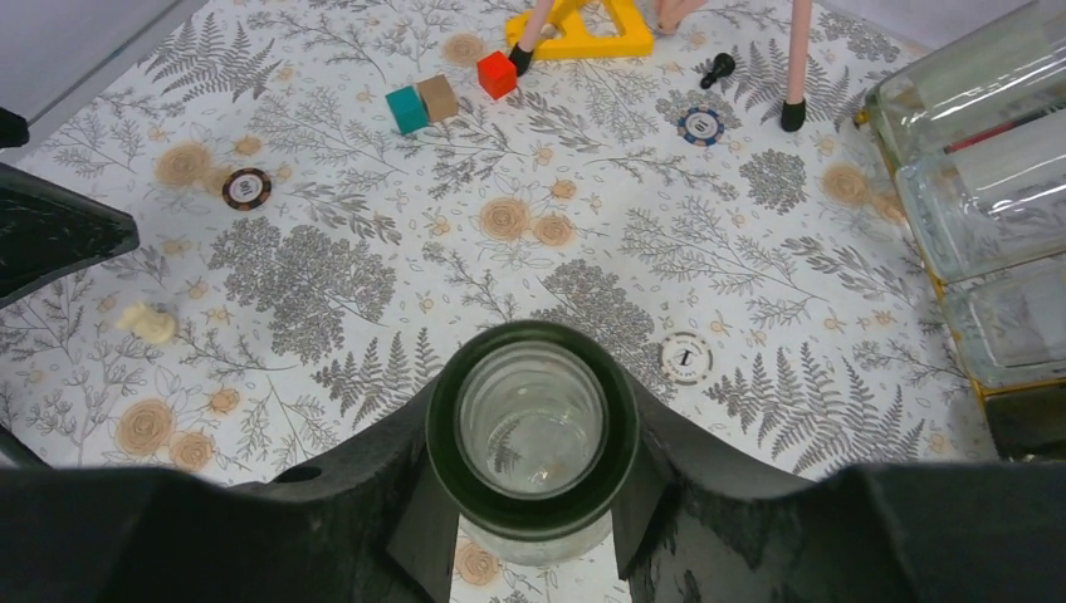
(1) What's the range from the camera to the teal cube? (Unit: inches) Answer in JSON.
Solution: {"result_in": 17.7}
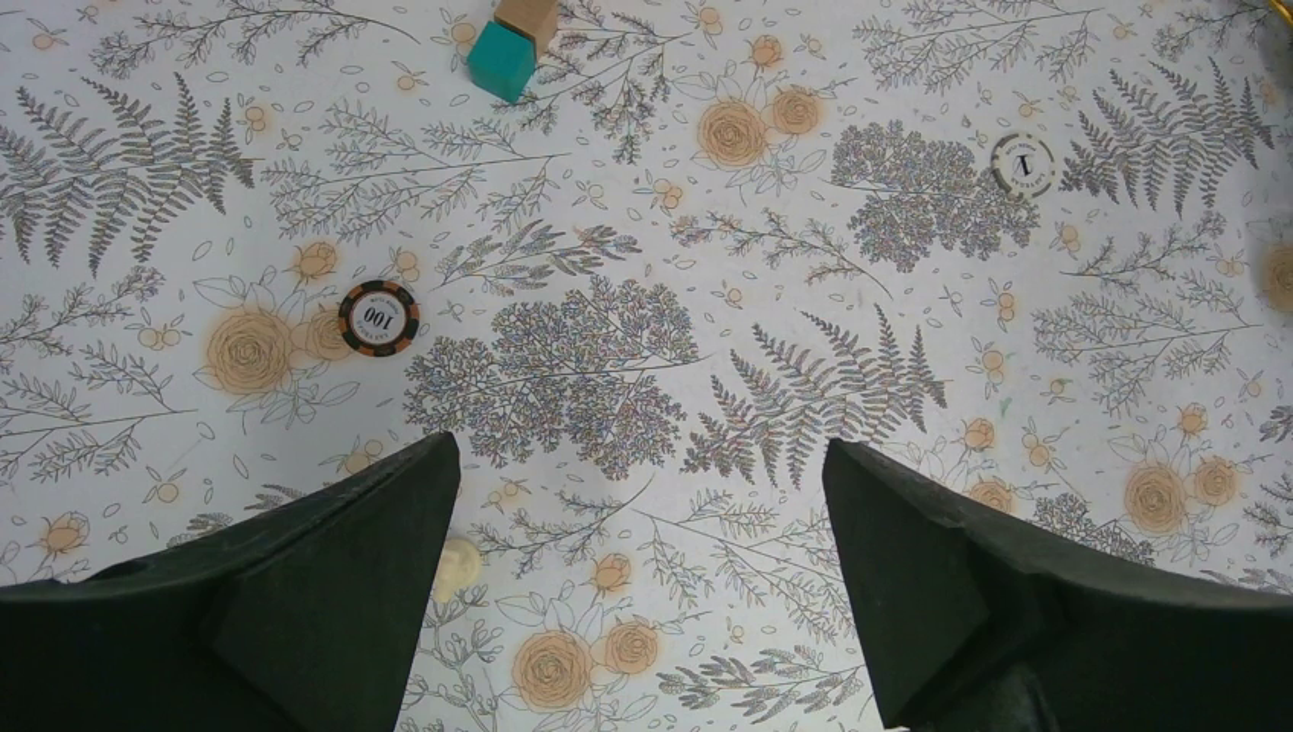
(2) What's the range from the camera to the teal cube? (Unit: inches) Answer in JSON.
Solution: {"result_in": 13.0}
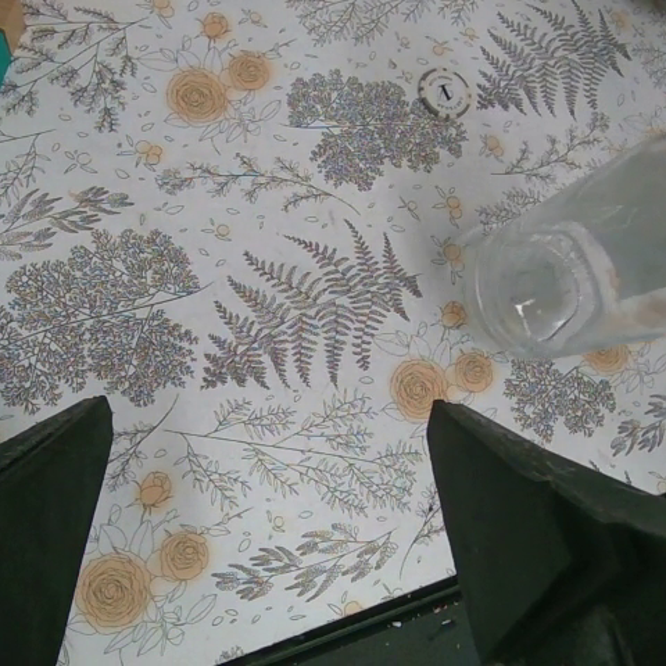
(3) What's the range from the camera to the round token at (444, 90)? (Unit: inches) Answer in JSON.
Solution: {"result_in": 16.8}
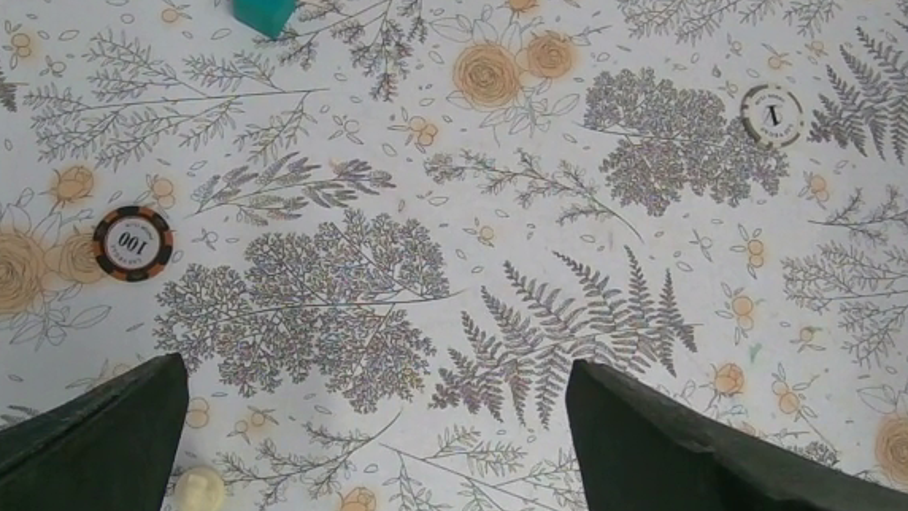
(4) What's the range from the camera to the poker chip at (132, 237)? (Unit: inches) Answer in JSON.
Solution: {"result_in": 13.8}
